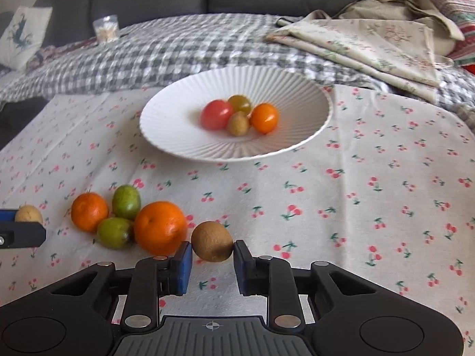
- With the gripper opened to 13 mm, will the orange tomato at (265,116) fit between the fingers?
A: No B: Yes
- A: No
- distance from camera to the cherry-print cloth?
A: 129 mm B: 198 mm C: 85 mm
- B: 198 mm
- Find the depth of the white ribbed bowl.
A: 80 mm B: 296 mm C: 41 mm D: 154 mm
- B: 296 mm
